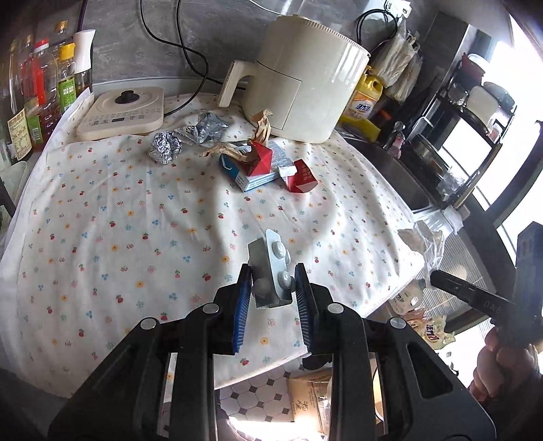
[request] Which lies at the greater depth: the point at 260,316 or the point at 386,280?
[reply] point at 386,280
[request] quick check: the point at 98,232 or the point at 219,185 closer to cam?
[reply] point at 98,232
[request] How far is the point at 355,71 from where the picture was taken? Answer in inches. Number only.
[reply] 12.4
[request] The point at 181,134 — depth? Answer in inches. Number only.
[reply] 11.4
[request] Depth of the point at 150,304 from the viewer? Answer in inches. Number only.
[reply] 5.9
[request] What is the Euclidean distance between the point at 260,316 and the point at 150,304? Answer in inches. Number only.
[reply] 4.0
